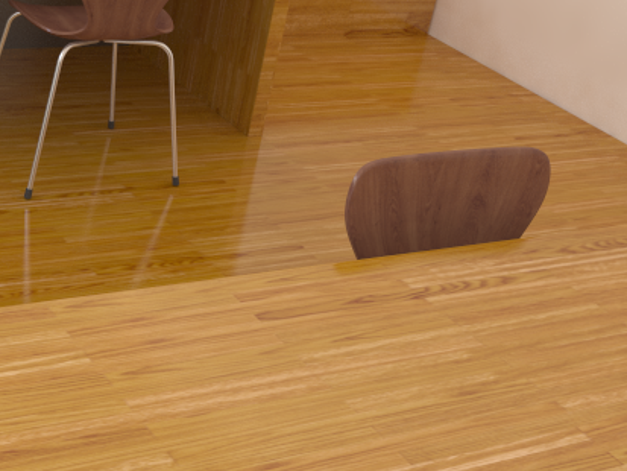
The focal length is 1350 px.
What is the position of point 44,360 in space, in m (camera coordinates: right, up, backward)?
(-0.29, -0.14, -1.44)

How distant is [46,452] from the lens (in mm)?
1301

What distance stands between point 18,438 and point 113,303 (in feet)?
1.00

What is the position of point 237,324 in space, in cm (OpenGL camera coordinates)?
(-9, -11, -160)

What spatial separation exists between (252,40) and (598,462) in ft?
7.88

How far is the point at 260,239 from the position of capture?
322 cm

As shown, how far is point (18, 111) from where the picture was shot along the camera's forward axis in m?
3.62

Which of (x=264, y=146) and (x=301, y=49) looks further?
(x=301, y=49)

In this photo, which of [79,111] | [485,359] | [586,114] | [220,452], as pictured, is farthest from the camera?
[586,114]

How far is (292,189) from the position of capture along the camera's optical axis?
11.6 feet

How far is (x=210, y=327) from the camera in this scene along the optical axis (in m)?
1.58

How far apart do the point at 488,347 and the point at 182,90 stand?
8.12 feet

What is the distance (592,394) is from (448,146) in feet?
8.02

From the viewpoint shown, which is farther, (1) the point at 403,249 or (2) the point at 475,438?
(1) the point at 403,249

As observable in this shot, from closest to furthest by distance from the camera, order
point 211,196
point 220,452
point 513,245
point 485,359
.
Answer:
1. point 220,452
2. point 485,359
3. point 513,245
4. point 211,196

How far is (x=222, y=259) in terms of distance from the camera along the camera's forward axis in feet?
10.1

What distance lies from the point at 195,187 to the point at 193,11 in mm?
773

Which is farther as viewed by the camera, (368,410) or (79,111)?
(79,111)

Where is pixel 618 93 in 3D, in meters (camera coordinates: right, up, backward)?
(0.96, 0.45, -4.39)

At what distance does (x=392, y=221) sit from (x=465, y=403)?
474mm

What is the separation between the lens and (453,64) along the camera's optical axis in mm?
4782

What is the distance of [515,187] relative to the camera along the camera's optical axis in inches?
82.7

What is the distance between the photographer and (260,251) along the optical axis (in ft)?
10.4
